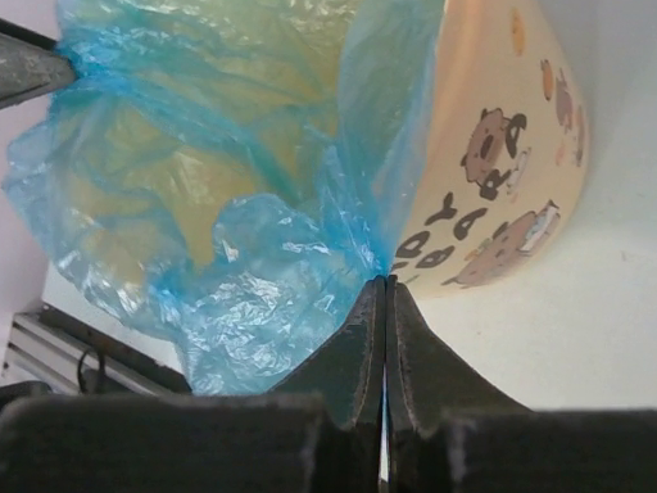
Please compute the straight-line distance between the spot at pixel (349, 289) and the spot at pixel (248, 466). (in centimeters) I'd say 15.0 centimeters.
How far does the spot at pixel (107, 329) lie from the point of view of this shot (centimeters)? The depth is 70.5 centimeters.
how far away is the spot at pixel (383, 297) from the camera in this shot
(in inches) Estimated at 5.0 inches.
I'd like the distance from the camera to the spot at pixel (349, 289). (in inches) About 7.2 inches.
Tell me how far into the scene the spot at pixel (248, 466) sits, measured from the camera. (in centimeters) Approximately 3.2 centimeters.
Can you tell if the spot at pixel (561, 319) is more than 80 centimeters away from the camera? no
